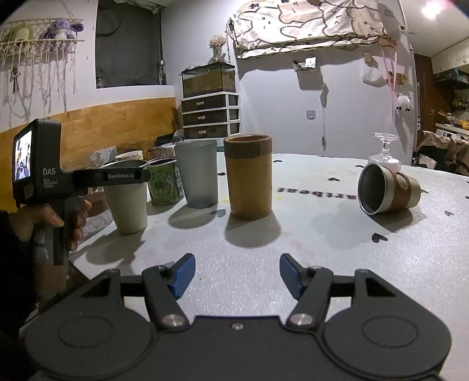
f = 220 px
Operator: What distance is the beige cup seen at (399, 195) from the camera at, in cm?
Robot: 26.6cm
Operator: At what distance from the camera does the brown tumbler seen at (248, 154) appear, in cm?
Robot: 28.7cm
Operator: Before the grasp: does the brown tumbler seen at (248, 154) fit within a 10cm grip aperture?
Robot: Yes
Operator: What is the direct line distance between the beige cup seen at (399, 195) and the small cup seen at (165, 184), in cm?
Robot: 40.1cm
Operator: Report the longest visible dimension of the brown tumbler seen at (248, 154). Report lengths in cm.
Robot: 13.4cm
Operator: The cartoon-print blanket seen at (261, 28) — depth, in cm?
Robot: 101.1cm
